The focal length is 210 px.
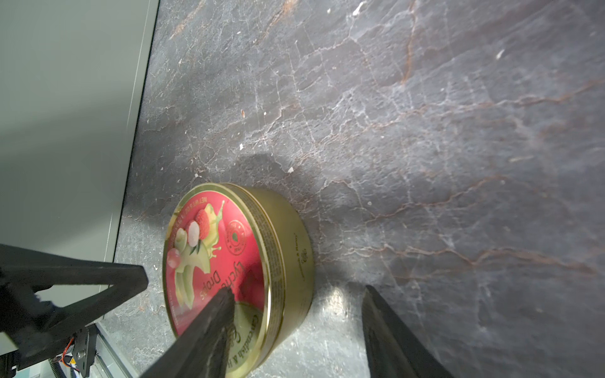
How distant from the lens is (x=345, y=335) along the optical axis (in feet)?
0.37

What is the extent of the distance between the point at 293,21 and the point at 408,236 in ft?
0.48

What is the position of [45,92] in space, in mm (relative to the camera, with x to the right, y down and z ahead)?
(-299, -97, 251)

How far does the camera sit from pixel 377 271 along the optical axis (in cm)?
10.6

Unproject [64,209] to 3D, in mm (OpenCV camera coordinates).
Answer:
(-291, 35, 265)

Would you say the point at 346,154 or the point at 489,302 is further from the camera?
the point at 346,154

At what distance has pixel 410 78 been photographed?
0.337 feet

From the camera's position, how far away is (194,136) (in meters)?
0.21

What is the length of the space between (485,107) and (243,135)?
144mm

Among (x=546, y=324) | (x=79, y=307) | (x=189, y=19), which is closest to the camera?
(x=546, y=324)

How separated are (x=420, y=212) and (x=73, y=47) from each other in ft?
1.29

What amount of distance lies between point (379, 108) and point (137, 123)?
0.32 metres

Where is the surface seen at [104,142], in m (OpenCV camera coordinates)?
(-0.259, -0.048, 0.285)

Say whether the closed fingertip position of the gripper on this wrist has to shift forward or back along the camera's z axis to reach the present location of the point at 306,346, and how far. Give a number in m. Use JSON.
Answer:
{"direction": "forward", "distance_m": 0.030}

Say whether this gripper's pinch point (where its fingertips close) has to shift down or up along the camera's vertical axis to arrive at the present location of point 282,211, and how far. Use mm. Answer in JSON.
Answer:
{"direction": "up", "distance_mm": 34}

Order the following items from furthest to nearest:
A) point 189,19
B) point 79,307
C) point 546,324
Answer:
point 189,19 → point 79,307 → point 546,324

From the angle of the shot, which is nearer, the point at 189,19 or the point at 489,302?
the point at 489,302

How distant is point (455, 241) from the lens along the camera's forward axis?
89 mm

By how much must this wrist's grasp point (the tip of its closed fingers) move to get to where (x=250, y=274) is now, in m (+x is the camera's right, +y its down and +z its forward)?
(-0.020, -0.009, 0.005)

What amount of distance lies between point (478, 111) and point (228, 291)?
0.412 ft

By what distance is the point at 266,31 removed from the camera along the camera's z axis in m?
0.16

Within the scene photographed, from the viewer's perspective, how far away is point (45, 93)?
0.824ft

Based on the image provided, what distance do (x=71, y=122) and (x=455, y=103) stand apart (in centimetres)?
39.9

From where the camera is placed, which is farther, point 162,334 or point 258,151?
point 162,334

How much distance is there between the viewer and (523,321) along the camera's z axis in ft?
0.25

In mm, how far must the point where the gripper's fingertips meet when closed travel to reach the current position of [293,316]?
17

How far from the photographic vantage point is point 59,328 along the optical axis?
0.423 feet
